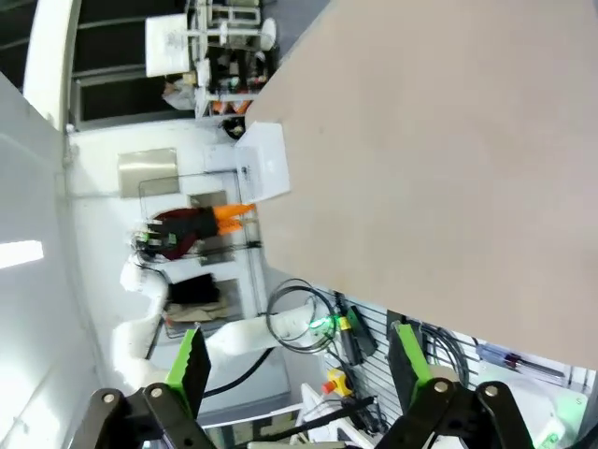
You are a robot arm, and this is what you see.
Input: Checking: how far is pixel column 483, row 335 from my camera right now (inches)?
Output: approximately 15.5in
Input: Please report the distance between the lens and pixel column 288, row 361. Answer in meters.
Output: approximately 4.281m
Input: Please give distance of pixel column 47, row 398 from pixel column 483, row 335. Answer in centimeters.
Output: approximately 325.4cm
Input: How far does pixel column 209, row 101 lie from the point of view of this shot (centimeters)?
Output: approximately 310.9cm
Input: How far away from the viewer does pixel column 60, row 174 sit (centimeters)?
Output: approximately 327.3cm
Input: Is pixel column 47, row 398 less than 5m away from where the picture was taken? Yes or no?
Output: yes
